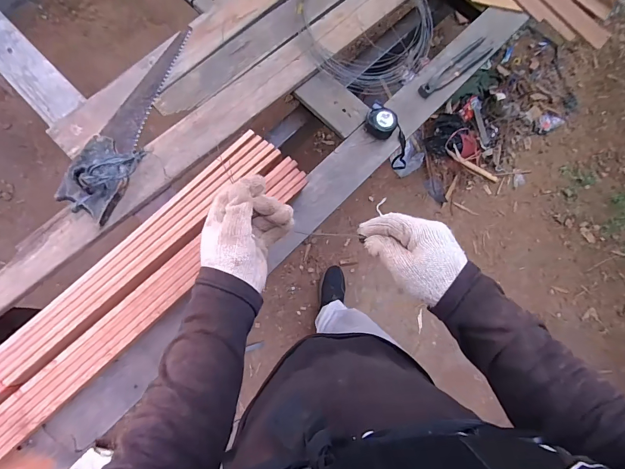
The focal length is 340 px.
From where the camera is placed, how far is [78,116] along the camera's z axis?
27.05 inches

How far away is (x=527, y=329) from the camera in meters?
0.34

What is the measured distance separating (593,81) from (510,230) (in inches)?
38.70

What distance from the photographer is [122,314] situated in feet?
1.80

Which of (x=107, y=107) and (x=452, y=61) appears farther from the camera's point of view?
(x=452, y=61)

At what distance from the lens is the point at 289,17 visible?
747 mm

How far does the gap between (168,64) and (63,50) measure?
4.233 ft

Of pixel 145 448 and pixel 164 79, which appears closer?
pixel 145 448

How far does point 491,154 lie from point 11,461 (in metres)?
1.78

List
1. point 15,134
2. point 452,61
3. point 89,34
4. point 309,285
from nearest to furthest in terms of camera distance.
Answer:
point 452,61, point 309,285, point 15,134, point 89,34

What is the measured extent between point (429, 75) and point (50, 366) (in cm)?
90.3

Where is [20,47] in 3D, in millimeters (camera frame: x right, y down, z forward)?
(-652, -417, 751)

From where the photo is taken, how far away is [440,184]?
4.970 feet

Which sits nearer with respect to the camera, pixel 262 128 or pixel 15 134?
pixel 262 128

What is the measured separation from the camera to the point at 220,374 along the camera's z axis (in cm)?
33.9

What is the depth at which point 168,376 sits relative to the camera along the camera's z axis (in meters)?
0.33

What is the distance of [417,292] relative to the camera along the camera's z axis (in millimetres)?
382

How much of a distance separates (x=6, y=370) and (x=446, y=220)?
4.769 feet

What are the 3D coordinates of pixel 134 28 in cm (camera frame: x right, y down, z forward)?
(-96.4, -111.6, 182.5)

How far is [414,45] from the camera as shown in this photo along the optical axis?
79.2 centimetres

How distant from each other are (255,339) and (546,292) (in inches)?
47.35

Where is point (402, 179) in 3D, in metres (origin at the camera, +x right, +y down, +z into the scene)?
(0.393, -0.242, 1.495)

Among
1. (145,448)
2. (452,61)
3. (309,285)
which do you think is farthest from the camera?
(309,285)
